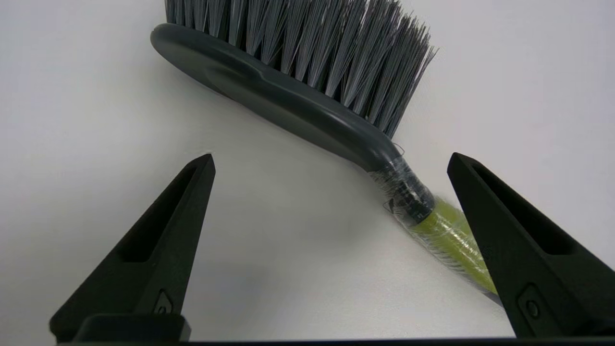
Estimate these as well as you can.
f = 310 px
How far into the scene is the spot at (547, 241), counting from the camera? Round it. Reply in plain English. The camera is 3 in from the spot at (547, 241).
Looking at this photo, what's the depth of the spot at (32, 44)? Round it. Reply in plain English. Around 7 in.
The spot at (152, 132) — depth? Round it. Reply in plain English. Around 7 in.
How far is the spot at (547, 241) away from the spot at (152, 132)? Round it. Reply in plain English. 7 in
